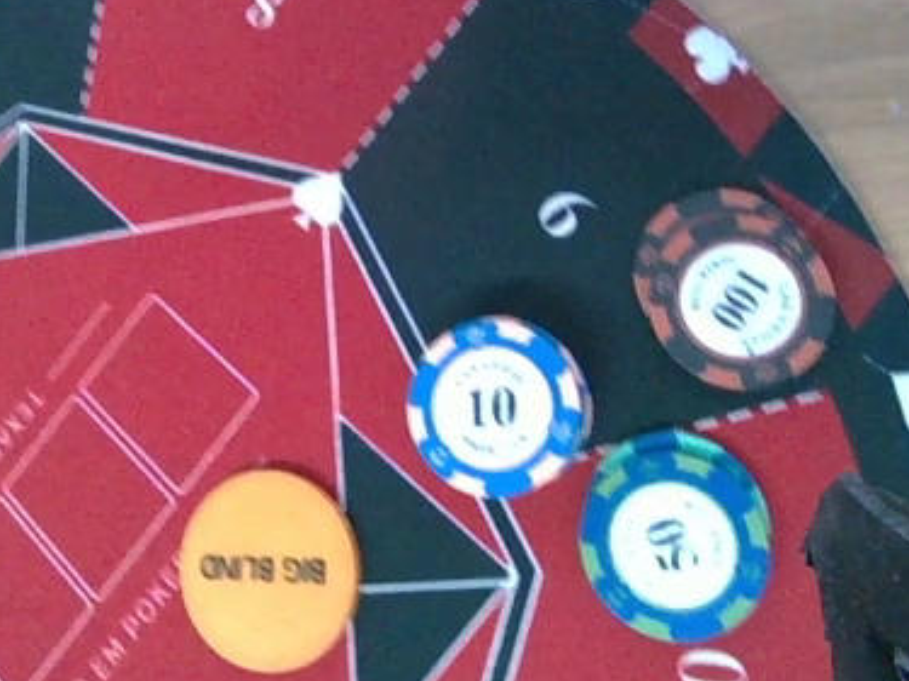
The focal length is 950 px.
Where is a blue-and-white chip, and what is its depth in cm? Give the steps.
Pixel: (495, 401)
Endpoints: (447, 332), (547, 481)
Span in pixels = √((547 − 447)² + (481 − 332)²) = 179 px
Physical span ≈ 4.0 cm
Distance from the camera = focal length × physical span ÷ span in pixels = 950 × 4.0 ÷ 179 = 21.2 cm
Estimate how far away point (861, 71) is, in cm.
22.6
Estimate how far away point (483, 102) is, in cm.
25.4
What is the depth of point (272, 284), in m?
0.26
